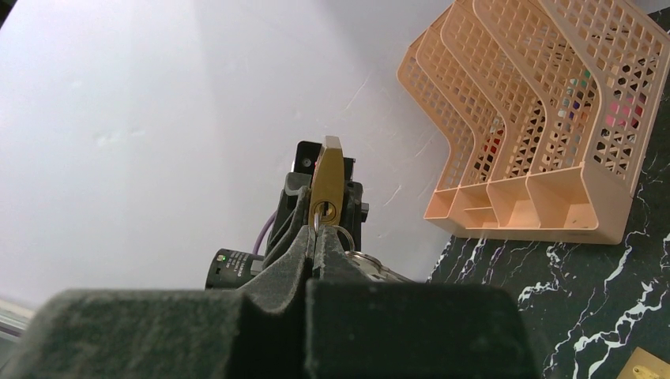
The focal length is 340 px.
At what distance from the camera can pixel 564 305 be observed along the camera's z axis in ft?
1.444

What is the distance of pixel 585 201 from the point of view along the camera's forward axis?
0.476 meters

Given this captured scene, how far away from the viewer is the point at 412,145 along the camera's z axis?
75.9cm

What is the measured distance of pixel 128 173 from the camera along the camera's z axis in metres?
0.673

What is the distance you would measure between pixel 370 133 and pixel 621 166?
0.432m

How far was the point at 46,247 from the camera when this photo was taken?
66.3 cm

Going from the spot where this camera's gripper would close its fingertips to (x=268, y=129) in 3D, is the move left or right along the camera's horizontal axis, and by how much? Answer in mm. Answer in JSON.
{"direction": "left", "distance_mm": 131}

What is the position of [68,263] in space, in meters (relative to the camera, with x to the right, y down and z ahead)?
(-0.531, 0.140, 0.672)

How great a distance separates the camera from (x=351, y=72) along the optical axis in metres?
0.719

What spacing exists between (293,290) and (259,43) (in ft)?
2.295

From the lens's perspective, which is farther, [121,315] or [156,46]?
[156,46]

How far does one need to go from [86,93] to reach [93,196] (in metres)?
0.197

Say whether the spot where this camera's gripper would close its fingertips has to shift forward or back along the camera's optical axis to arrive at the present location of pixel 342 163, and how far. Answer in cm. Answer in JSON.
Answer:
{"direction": "forward", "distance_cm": 3.3}

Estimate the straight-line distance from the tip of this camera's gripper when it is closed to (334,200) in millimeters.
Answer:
41

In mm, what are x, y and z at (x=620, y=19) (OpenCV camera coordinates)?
(384, -234, 457)

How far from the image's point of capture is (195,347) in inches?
1.20

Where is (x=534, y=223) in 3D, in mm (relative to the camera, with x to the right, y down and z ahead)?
(304, 47, 520)

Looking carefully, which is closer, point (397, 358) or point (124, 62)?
point (397, 358)

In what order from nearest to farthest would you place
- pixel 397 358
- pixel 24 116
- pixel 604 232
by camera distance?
pixel 397 358 < pixel 604 232 < pixel 24 116

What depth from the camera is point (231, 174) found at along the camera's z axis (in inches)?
27.74

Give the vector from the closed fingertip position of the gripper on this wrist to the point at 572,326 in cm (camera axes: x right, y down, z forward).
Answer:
(30.1, 14.8, 27.0)

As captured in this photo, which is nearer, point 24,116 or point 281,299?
point 281,299

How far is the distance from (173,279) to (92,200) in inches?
8.68

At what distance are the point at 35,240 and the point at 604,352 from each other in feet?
3.048

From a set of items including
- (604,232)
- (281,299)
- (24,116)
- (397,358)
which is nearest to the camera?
(397,358)

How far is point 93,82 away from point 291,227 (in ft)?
2.156

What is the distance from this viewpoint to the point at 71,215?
2.179 ft
